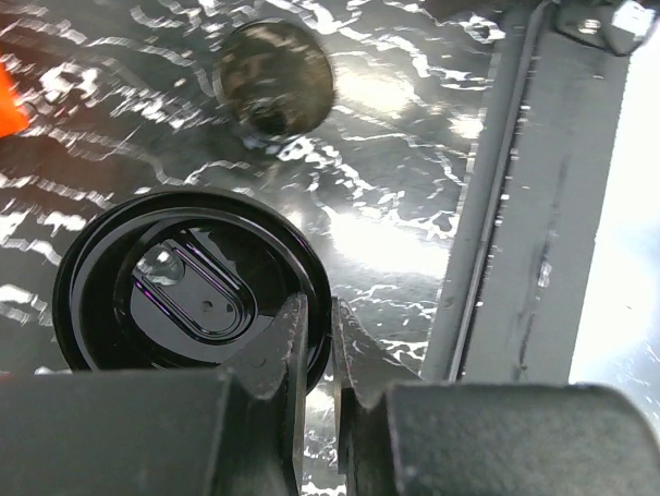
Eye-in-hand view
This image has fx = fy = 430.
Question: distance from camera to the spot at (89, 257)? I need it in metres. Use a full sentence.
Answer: From where the picture was taken, the spot at (89, 257) is about 0.128 metres away.

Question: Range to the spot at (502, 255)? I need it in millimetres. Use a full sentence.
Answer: The distance from the camera to the spot at (502, 255) is 433 millimetres.

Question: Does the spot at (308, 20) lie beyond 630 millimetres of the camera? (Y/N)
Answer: N.

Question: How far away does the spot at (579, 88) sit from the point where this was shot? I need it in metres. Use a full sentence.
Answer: From the viewpoint of this photo, the spot at (579, 88) is 0.462 metres away.

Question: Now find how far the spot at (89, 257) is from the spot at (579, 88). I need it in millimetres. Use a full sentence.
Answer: The distance from the spot at (579, 88) to the spot at (89, 257) is 512 millimetres.

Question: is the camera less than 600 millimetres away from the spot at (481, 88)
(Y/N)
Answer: Y.

